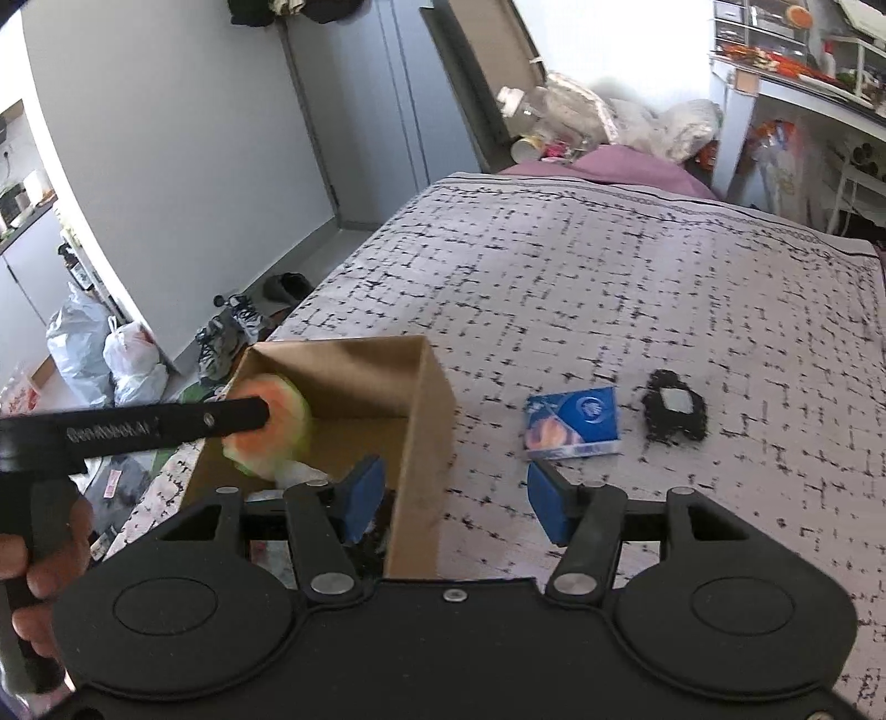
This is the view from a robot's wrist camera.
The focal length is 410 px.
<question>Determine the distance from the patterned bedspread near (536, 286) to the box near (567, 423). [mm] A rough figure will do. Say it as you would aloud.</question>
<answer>two hundred six millimetres</answer>
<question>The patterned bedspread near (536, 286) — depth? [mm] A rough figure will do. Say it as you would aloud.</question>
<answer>four hundred fifty-two millimetres</answer>
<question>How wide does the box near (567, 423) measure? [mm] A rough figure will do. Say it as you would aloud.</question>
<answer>sixty-nine millimetres</answer>
